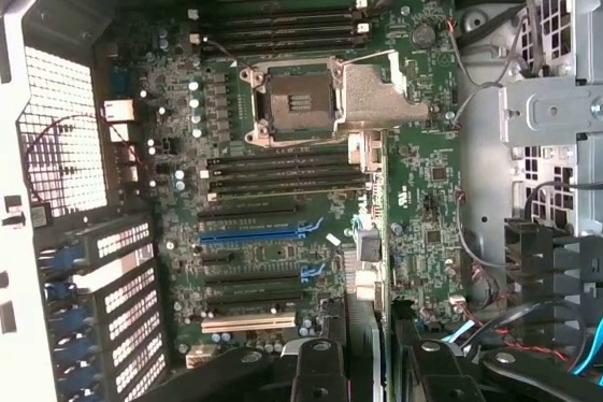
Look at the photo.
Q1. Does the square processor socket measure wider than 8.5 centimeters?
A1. No

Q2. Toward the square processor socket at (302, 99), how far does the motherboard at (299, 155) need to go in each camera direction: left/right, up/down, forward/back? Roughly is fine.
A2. Right: 0 centimeters, up: 5 centimeters, back: 0 centimeters

